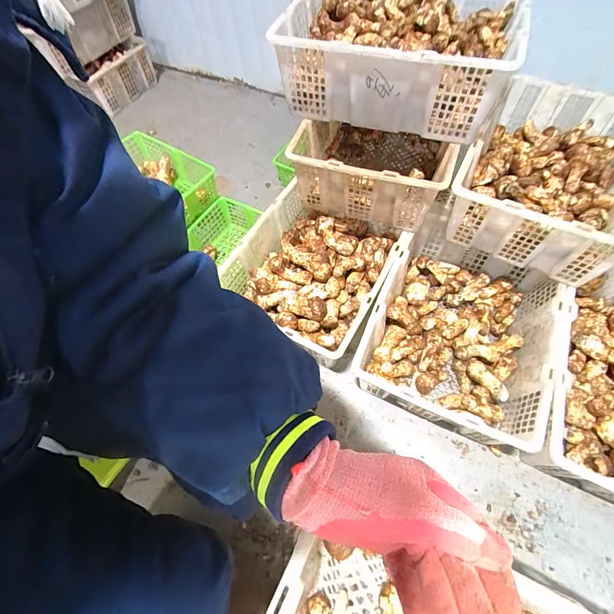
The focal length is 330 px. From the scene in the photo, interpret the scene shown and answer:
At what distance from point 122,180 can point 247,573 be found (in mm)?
688

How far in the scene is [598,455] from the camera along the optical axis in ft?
1.934

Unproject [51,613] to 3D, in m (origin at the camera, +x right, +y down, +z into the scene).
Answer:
(-0.179, 0.214, 0.228)

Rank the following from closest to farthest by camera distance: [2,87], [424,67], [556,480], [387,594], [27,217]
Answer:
[2,87] → [27,217] → [387,594] → [424,67] → [556,480]

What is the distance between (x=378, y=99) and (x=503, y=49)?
29.8cm

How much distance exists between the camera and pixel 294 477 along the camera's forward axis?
198 mm

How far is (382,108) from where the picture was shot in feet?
2.250

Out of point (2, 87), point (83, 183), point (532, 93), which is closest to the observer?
point (2, 87)

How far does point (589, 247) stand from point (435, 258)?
1.129ft

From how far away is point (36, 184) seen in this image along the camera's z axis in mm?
185

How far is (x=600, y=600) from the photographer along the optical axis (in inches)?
22.72

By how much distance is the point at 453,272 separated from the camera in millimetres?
875

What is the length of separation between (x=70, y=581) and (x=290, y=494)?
0.191 metres

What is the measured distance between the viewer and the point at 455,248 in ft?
2.821

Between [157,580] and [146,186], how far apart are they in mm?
303

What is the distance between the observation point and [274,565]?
61.9 centimetres

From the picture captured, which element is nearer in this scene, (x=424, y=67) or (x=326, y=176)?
(x=424, y=67)

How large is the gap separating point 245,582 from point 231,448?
559 millimetres

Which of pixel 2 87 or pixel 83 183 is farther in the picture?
pixel 83 183

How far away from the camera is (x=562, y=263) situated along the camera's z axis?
663 millimetres

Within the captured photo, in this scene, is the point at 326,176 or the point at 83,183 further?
the point at 326,176

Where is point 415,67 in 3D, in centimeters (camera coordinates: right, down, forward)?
(19.2, -42.5, 57.8)

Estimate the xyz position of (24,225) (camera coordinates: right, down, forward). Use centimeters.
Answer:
(-16.5, -4.8, 19.1)
